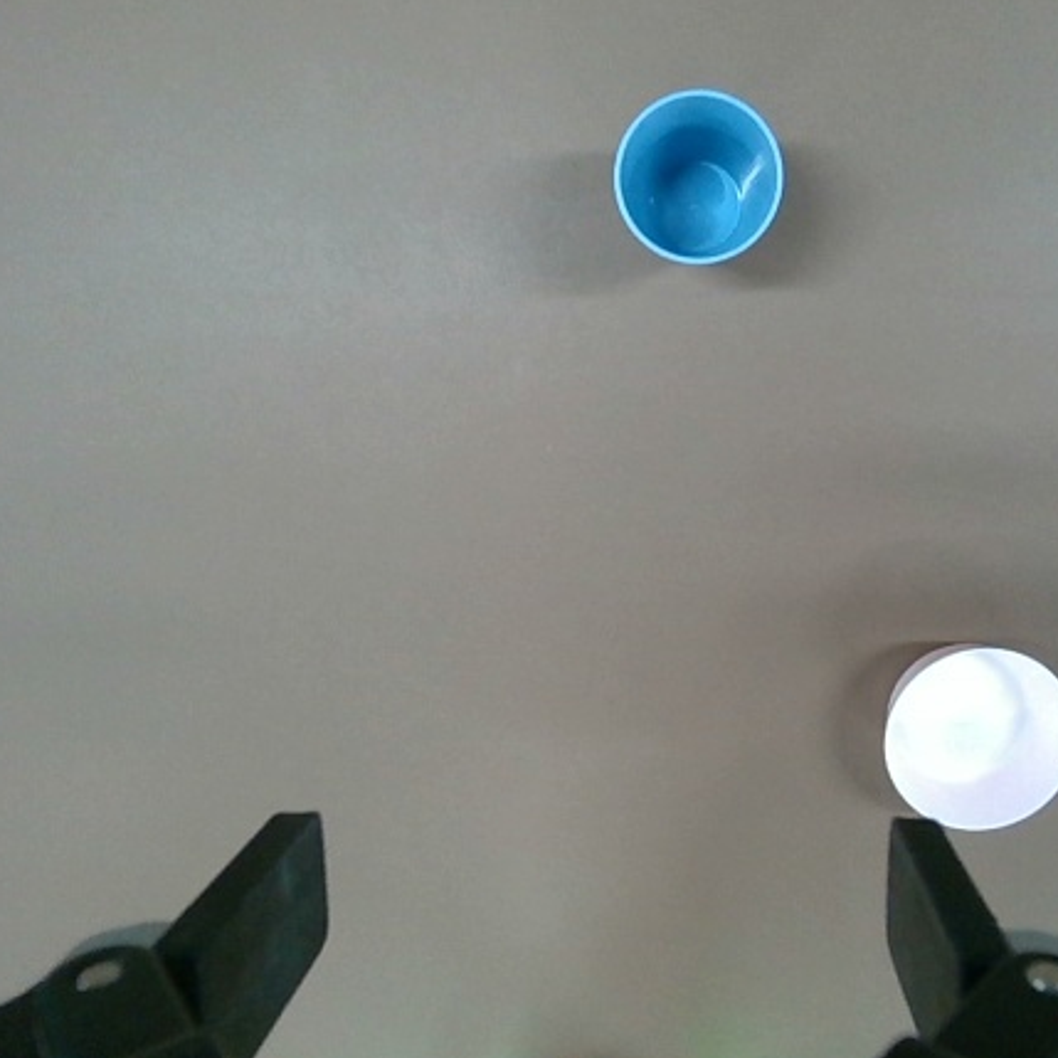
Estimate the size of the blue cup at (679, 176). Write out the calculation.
Actual span: about 8.9 cm
Edges: (615, 176), (783, 176)
Apparent span = 783 - 615 = 168 px
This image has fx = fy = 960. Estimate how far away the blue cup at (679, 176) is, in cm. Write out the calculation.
Distance from the camera = focal length * actual span / apparent span = 960 * 8.9 / 168 = 50.9 cm
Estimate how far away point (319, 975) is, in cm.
66.5
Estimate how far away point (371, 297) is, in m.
0.578
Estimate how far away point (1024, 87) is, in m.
0.550
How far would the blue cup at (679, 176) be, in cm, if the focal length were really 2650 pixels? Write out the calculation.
Distance from the camera = focal length * actual span / apparent span = 2650 * 8.9 / 168 = 140.4 cm
